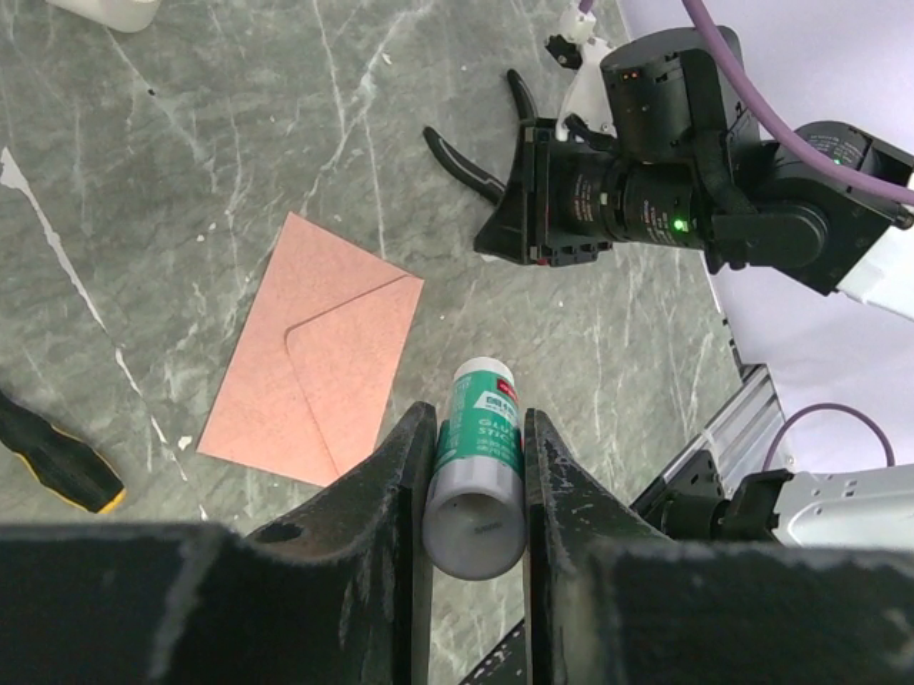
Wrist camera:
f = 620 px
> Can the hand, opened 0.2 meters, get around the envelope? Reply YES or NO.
YES.
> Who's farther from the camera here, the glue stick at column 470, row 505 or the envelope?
envelope
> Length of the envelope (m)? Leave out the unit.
0.162
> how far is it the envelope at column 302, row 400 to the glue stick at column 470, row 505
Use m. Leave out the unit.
0.338
